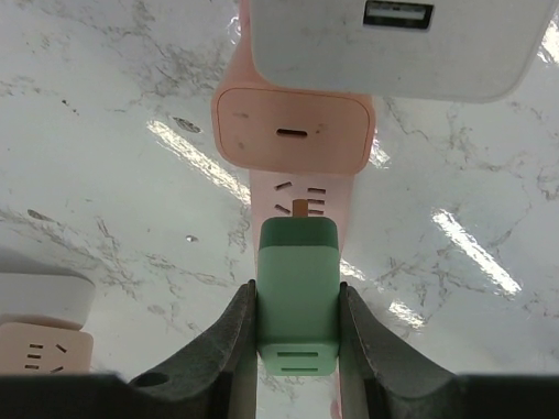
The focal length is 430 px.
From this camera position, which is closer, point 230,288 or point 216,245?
point 216,245

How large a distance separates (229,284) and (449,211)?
149 millimetres

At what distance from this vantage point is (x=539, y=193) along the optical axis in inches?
7.82

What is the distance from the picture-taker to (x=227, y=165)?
0.22m

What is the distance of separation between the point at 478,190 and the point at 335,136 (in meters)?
0.12

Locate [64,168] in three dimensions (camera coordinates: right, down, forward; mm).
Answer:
(-114, -21, 237)

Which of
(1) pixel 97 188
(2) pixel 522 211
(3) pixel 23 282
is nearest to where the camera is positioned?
(2) pixel 522 211

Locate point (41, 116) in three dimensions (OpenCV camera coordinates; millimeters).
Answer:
(-114, -44, 214)

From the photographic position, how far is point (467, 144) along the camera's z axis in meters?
0.19

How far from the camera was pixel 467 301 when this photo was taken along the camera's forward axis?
26.5 cm

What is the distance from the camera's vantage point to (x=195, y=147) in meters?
0.21

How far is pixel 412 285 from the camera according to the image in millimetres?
261

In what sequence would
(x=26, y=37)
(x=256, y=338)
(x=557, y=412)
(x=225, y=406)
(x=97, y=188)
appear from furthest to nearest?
(x=97, y=188) → (x=26, y=37) → (x=256, y=338) → (x=225, y=406) → (x=557, y=412)

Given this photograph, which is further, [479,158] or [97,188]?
[97,188]

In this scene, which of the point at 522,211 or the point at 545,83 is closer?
the point at 545,83

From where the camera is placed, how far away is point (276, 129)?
0.12 metres

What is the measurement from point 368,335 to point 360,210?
0.14 metres

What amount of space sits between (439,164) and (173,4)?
0.13 metres

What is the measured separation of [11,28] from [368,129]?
16.0 centimetres

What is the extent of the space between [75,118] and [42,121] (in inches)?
0.72

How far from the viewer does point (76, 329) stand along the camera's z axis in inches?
11.59

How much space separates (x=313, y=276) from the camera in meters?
0.13

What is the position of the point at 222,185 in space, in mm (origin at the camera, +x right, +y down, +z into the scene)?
(-29, -12, 227)
